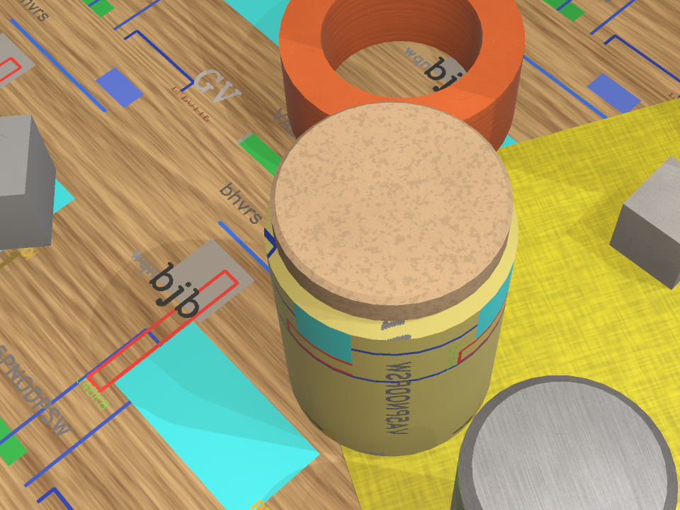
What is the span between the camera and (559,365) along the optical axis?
48.2cm

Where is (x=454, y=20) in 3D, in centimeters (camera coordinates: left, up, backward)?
(-5.7, 11.6, -54.8)

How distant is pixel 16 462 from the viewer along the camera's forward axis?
1.544 ft

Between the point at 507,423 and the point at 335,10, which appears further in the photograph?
the point at 335,10

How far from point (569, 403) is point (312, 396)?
0.125m

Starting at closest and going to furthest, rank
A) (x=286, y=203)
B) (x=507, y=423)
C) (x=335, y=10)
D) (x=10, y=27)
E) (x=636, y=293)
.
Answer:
(x=507, y=423) < (x=286, y=203) < (x=636, y=293) < (x=335, y=10) < (x=10, y=27)

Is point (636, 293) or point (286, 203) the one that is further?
point (636, 293)

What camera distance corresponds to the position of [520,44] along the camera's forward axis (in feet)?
1.680

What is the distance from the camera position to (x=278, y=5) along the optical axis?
59.7 centimetres

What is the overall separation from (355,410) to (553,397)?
0.099m

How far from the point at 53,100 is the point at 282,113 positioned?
119 millimetres

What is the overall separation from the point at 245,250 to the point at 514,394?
206 mm

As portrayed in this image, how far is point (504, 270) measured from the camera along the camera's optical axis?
0.373 meters

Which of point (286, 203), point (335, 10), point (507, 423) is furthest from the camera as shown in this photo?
point (335, 10)

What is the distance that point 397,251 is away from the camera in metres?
0.357

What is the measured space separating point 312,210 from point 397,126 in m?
0.044

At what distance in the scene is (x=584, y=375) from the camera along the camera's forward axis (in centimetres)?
47.9

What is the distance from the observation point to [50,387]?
488mm

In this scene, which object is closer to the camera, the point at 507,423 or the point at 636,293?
the point at 507,423

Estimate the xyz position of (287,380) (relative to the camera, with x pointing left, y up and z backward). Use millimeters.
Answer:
(23, -55, -485)

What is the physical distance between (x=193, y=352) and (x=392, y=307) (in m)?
0.167

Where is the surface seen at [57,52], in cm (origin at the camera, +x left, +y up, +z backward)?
(15.0, 10.7, -58.6)

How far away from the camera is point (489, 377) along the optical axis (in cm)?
45.1
